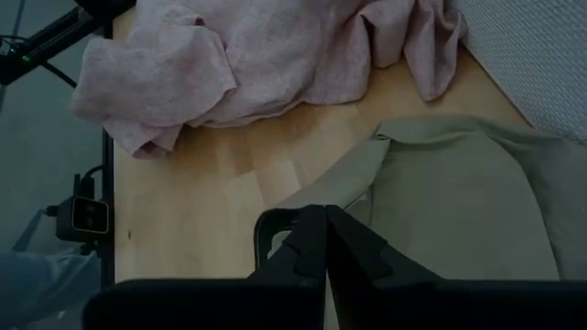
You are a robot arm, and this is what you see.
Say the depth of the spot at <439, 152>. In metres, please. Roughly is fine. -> approximately 0.24 metres
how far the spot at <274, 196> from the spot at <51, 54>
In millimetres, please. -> approximately 670 millimetres
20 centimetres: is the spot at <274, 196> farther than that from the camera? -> yes
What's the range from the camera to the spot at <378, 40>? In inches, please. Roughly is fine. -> approximately 12 inches
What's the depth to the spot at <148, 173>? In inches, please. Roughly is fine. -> approximately 16 inches
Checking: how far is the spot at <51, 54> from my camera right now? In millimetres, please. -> approximately 646 millimetres
